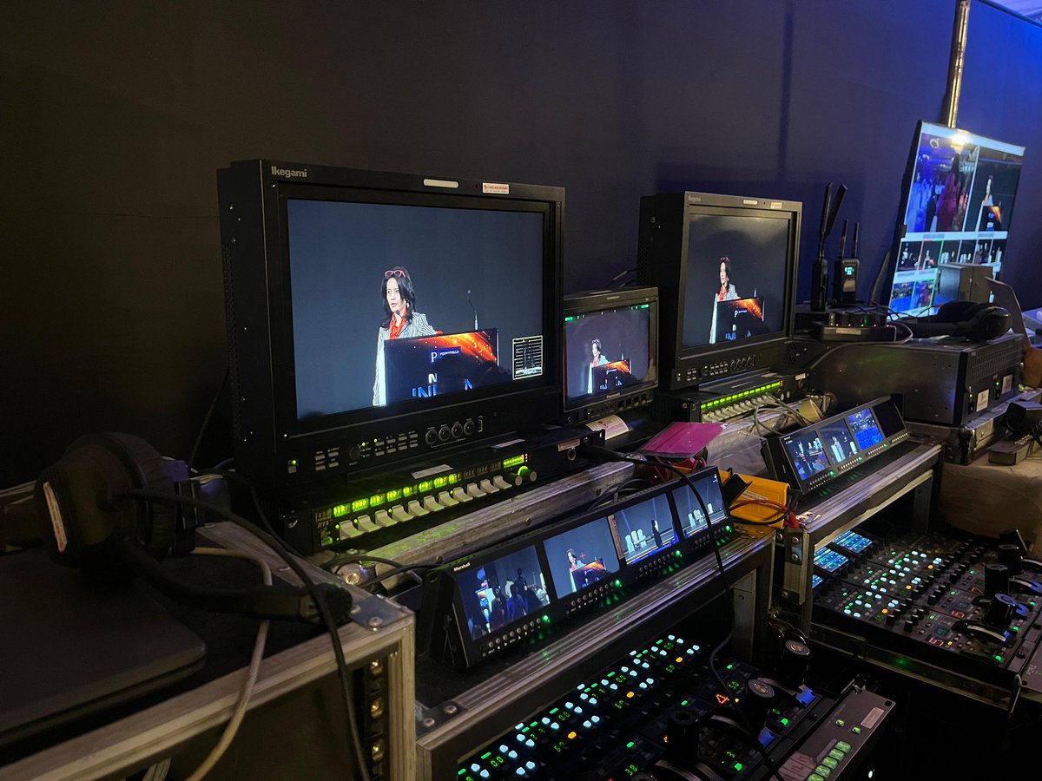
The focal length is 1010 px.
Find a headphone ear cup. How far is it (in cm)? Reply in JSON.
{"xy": [92, 501], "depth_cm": 76.7}
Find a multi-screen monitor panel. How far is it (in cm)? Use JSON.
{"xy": [577, 559], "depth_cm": 104.8}
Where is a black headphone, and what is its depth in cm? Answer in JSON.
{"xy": [962, 322], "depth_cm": 197.0}
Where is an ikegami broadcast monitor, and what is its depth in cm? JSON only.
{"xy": [384, 313], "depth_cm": 109.0}
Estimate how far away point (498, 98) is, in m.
1.589
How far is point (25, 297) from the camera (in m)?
1.112
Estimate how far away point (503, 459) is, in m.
1.184
